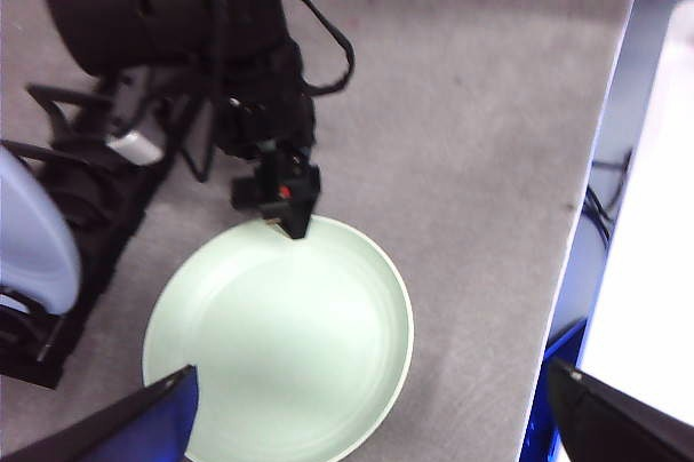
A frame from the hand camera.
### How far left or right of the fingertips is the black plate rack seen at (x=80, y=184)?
left by 25.2 cm

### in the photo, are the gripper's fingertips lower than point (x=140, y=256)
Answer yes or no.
yes

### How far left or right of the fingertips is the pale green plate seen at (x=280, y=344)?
left by 7.2 cm

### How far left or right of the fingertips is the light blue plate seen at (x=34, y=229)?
left by 22.5 cm

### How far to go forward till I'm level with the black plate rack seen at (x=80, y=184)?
33.1 cm

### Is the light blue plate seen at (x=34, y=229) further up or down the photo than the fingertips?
up

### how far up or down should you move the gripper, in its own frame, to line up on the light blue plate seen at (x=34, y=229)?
down by 2.1 cm

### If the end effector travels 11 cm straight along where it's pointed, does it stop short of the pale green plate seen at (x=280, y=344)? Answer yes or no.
yes

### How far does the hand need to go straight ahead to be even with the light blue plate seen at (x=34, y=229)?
22.0 cm

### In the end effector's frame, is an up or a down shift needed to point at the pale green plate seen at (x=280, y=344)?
down

